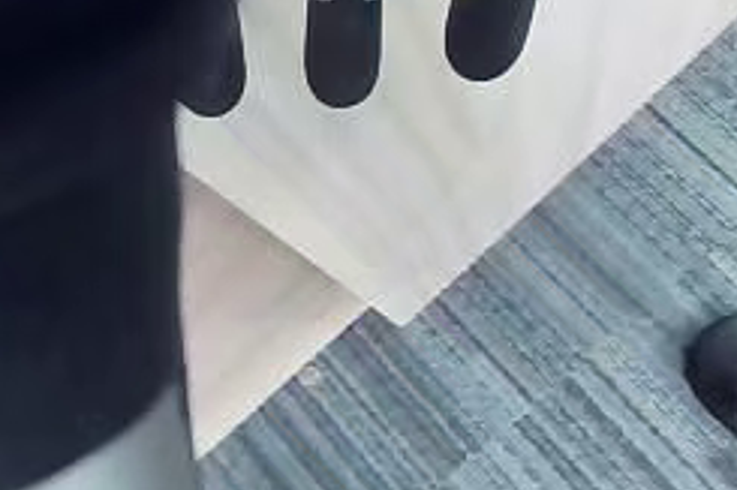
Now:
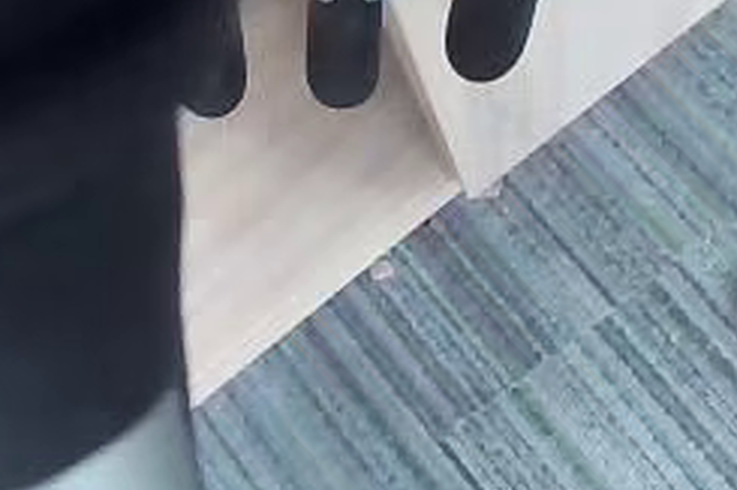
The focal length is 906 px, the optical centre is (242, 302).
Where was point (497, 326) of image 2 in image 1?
[423, 427]
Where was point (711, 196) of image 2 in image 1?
[615, 295]
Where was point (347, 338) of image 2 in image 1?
[279, 444]
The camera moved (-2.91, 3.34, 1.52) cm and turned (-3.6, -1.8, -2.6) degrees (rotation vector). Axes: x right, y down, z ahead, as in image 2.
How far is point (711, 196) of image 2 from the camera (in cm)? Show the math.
Same point in image 1: (615, 295)
Lens distortion: small
Without the rotation = (615, 295) rotated by (3.6, 1.8, 2.6) degrees = (651, 255)
Disparity in x = 651 - 711 = -60 px
Pixels from centre = 651 - 242 = 409 px
Depth = (focal length * move right - pixels from centre * move ahead) / disparity = (906 * (-2.91) - 409 * 1.52) / (-60) = (-2636.46 - 621.68) / (-60) = -3258.14 / (-60) = 54.3 cm
